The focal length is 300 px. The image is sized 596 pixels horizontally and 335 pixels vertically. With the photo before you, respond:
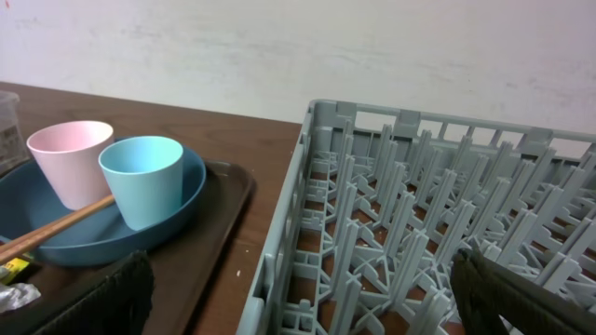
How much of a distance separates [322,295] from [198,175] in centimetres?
19.5

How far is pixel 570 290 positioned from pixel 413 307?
0.168 metres

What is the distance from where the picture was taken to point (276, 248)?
7.52 inches

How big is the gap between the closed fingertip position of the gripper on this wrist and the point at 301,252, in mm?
212

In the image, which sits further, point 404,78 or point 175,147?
point 404,78

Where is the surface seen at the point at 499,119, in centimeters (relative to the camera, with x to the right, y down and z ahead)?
(38.1, -8.7, 55.9)

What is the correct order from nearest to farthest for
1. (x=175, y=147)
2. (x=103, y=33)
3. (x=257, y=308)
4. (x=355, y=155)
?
(x=257, y=308), (x=175, y=147), (x=355, y=155), (x=103, y=33)

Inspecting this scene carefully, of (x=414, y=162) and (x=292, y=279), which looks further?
(x=414, y=162)

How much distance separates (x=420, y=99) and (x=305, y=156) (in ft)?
1.104

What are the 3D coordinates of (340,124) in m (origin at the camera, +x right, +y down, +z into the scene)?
(0.068, -0.063, 0.458)

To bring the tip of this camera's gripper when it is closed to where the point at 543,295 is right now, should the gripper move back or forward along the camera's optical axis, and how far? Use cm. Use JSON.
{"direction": "back", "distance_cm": 3.0}

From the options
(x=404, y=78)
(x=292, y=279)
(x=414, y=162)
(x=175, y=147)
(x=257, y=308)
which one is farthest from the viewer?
(x=404, y=78)

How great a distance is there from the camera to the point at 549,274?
29.0 centimetres

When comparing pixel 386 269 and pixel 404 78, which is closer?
pixel 386 269

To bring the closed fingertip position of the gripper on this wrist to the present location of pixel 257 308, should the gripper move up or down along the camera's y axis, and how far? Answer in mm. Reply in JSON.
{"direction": "down", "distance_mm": 39}

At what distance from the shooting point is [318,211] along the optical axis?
0.354m

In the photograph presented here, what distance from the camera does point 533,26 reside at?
48.3 centimetres

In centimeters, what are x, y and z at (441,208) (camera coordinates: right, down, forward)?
(16.2, 4.7, 33.3)

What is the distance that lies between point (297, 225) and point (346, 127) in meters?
0.200

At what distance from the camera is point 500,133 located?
0.410 metres

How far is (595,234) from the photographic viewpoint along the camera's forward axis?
11.55 inches

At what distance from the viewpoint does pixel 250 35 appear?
55.6 cm

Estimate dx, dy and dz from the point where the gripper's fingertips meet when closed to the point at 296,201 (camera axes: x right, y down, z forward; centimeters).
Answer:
(0.2, -0.2, 18.9)

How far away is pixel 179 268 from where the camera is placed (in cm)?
29.1

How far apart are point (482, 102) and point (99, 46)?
75.7 cm

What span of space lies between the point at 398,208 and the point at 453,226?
5.5cm

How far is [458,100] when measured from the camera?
55.3 cm
